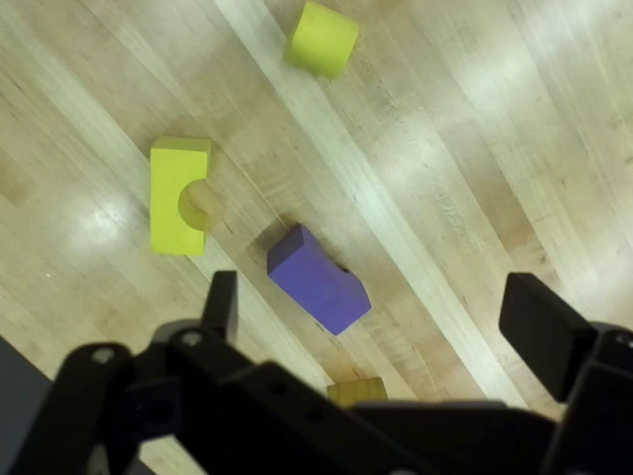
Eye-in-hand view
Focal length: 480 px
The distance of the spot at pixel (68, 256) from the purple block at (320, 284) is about 199 mm.
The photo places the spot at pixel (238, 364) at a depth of 103 mm.
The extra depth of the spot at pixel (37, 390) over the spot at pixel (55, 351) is 1224 mm.
